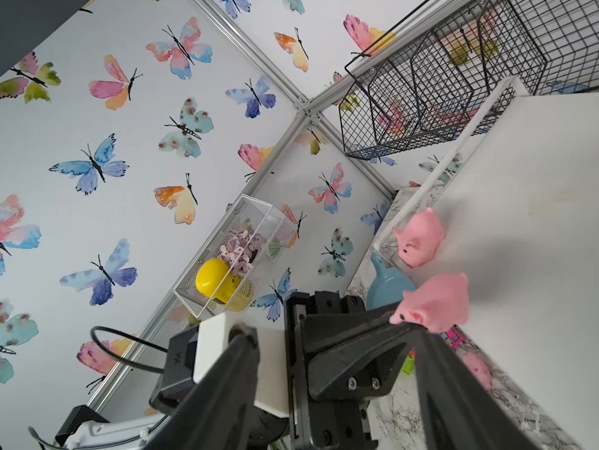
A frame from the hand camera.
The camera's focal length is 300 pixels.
depth from camera for the pig at column 420, row 239

About 0.249 meters.

How wide is the pig at column 420, row 239 where the fingers would close on it?

About 0.041 meters.

